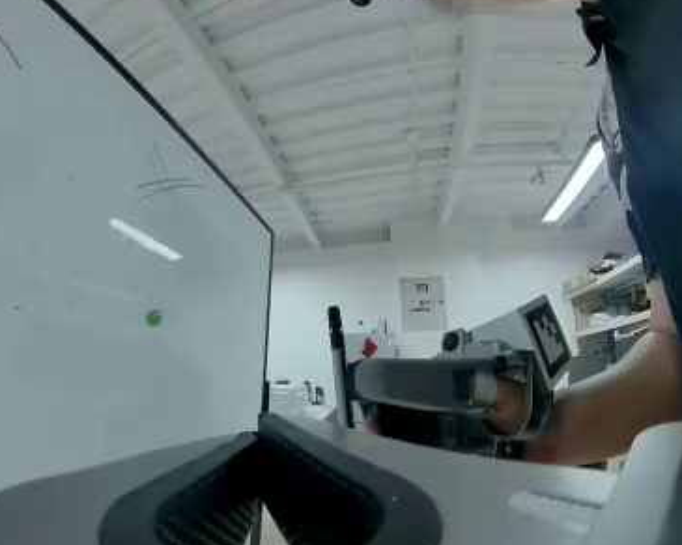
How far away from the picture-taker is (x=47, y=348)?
226 mm

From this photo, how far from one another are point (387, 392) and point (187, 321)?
50.8 centimetres

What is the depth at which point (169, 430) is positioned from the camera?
1.446 feet

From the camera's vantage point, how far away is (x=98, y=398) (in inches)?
11.60

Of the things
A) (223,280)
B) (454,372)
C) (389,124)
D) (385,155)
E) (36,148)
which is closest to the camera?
(454,372)

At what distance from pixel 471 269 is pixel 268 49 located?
3.024m

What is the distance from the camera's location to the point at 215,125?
6.145ft

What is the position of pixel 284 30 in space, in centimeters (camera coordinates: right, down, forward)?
(-22.9, -138.0, 131.5)

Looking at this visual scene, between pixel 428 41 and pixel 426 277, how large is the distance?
2407 mm

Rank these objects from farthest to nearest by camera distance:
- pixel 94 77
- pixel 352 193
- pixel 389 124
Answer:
pixel 352 193, pixel 389 124, pixel 94 77

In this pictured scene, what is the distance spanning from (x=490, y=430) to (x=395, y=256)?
3.346m

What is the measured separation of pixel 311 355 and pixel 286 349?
31.1 centimetres

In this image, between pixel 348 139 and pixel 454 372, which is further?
pixel 348 139

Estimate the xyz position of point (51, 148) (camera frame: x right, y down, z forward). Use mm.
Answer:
(-380, -183, 237)

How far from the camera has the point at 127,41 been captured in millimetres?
1058

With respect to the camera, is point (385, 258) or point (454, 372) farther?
point (385, 258)

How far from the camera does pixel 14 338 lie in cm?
18.2

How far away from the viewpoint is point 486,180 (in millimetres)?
2828

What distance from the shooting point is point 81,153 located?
289 mm

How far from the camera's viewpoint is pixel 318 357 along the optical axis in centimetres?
327.9

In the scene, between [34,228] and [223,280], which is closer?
[34,228]

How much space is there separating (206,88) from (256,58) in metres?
0.362

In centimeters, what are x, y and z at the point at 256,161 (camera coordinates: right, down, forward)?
(-71.0, -100.8, 235.1)
